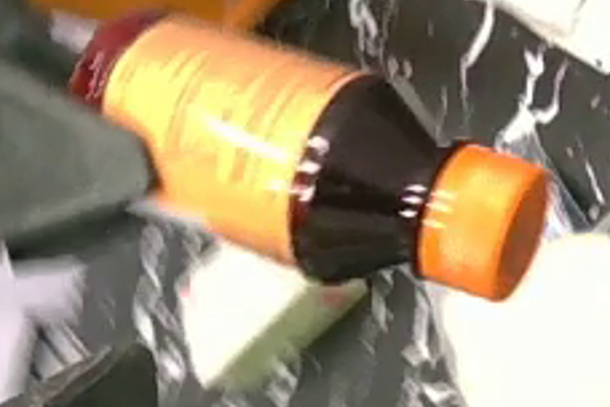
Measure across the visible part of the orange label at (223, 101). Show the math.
Actual size ≈ 3.7 cm
Edges: (185, 209), (246, 37)
Size in pixels = sqrt((246 - 185)^2 + (209 - 37)^2) = 182 px
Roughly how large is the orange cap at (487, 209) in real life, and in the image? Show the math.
Actual size ≈ 2.7 cm
Edges: (463, 289), (505, 156)
Size in pixels = sqrt((505 - 463)^2 + (289 - 156)^2) = 139 px
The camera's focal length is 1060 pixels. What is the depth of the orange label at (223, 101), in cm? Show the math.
Distance from the camera = focal length * actual size / size in pixels = 1060 * 3.7 / 182 = 21.5 cm
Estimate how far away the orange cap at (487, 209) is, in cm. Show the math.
Distance from the camera = focal length * actual size / size in pixels = 1060 * 2.7 / 139 = 20.6 cm
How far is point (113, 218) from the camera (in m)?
0.261
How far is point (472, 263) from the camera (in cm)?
19.8
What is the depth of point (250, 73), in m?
0.210
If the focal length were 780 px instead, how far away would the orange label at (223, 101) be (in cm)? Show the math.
Distance from the camera = focal length * actual size / size in pixels = 780 * 3.7 / 182 = 15.9 cm
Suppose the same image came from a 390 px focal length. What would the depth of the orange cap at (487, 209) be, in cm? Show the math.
Distance from the camera = focal length * actual size / size in pixels = 390 * 2.7 / 139 = 7.6 cm
